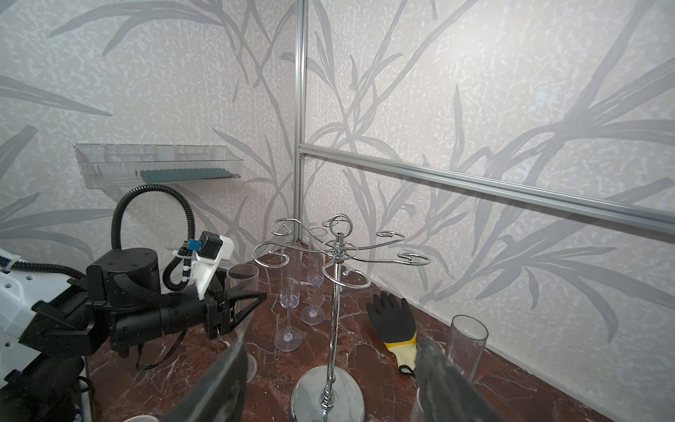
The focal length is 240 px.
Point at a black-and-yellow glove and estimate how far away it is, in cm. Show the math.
Position in the image: (392, 320)
Edge pixels: (382, 340), (415, 323)
Size in the image = sqrt((415 - 382)**2 + (340 - 323)**2) = 37 px
Actual size ~ 9.9 cm
Distance = focal length * actual size / size in the image = 240 * 9.9 / 37 = 64.2 cm
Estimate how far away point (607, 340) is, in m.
0.491
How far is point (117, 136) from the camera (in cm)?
59.4
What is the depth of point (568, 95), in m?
0.462
